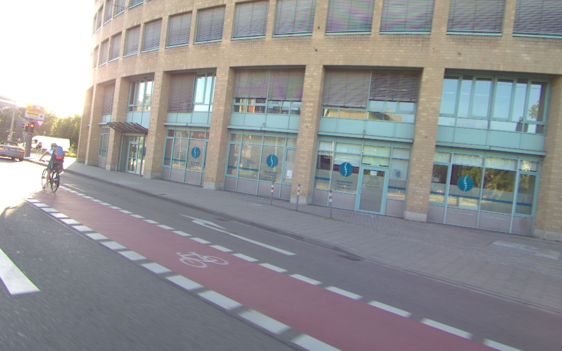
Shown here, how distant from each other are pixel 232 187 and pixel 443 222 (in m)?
11.1

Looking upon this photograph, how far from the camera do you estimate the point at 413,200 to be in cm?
1511

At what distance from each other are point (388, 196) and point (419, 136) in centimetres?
303

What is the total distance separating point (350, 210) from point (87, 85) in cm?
2882

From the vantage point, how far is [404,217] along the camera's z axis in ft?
52.1

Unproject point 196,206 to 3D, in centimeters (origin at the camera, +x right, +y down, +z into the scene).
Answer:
(-318, 111, 1259)

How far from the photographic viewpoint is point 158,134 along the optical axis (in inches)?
861

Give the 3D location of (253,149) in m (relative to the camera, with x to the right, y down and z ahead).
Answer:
(-1.55, -1.38, 18.81)

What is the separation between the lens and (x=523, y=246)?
11491 mm

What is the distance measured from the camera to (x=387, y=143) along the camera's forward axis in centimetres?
1621

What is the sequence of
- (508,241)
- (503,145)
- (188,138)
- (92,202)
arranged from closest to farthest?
(92,202) → (508,241) → (503,145) → (188,138)

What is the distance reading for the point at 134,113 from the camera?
2494 centimetres

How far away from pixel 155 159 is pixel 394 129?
1486 centimetres

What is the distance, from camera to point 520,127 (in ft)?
56.9

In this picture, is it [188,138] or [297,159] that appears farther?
[188,138]

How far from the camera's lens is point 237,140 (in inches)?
787

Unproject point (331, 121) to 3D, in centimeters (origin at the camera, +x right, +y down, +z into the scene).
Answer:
(260, -268, 1712)

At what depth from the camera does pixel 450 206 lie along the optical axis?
15.5 m

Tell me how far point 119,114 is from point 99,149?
6037 mm

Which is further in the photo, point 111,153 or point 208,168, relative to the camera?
point 111,153

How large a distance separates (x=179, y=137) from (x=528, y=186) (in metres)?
19.7

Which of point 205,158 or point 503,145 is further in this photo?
point 205,158

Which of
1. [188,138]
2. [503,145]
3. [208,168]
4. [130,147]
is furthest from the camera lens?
[130,147]
